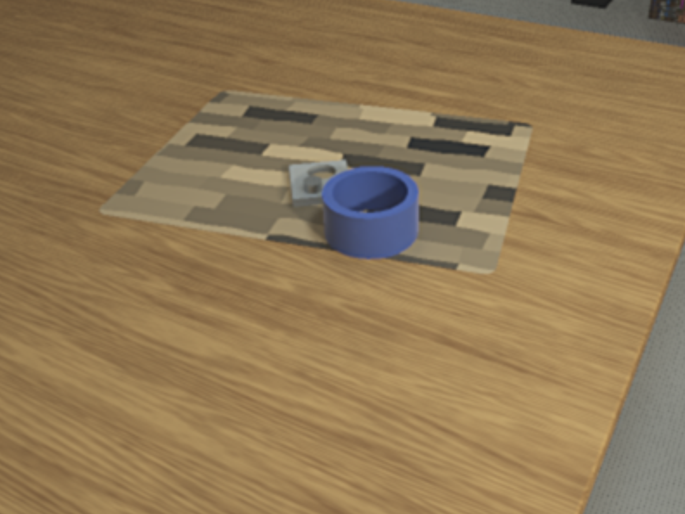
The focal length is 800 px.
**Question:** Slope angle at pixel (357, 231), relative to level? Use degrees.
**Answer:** around 90°

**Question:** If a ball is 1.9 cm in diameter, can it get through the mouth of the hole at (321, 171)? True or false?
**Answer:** true

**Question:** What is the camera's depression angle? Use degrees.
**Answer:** around 37°

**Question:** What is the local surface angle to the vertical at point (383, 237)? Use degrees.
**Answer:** around 0°

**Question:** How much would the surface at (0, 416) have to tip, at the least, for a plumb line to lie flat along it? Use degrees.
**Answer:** around 90°

